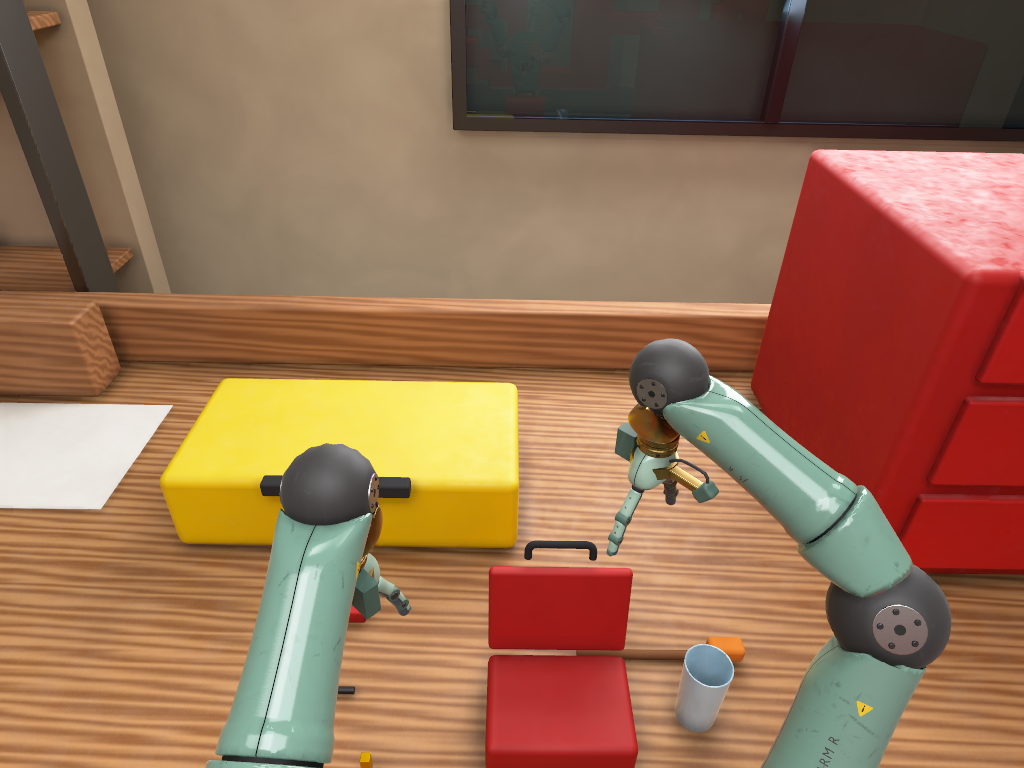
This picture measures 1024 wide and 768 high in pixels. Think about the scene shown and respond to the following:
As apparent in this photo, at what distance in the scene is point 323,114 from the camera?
2.37m

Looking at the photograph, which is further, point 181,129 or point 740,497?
point 181,129

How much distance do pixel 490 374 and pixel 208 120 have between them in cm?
142.5

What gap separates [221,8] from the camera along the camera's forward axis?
2.19m

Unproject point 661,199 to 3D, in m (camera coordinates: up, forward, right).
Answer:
(0.685, 2.540, 0.555)

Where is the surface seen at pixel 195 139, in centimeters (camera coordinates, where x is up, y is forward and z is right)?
(86.4, 241.8, -111.8)

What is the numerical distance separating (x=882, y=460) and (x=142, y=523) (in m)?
1.43

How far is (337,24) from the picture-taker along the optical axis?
2215 mm

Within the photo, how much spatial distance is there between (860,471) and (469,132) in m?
1.74

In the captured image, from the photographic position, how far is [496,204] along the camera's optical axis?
2.55 m

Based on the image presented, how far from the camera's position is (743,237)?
8.610ft

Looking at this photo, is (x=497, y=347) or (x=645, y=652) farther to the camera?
(x=497, y=347)

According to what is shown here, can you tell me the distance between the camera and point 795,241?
5.138 feet

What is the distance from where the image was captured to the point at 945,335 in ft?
3.39

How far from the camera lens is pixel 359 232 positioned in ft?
8.57

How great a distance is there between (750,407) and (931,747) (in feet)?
2.82

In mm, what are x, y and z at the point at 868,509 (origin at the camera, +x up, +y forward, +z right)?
(-96, 522, 272)

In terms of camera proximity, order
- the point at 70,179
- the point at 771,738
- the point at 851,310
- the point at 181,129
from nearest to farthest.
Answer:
the point at 771,738 < the point at 851,310 < the point at 70,179 < the point at 181,129

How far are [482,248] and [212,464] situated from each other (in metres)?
1.58

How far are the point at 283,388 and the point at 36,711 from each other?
704 millimetres

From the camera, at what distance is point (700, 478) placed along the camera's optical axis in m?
1.55

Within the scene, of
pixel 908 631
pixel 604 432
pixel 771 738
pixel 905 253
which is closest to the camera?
pixel 908 631

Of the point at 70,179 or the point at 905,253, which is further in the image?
the point at 70,179
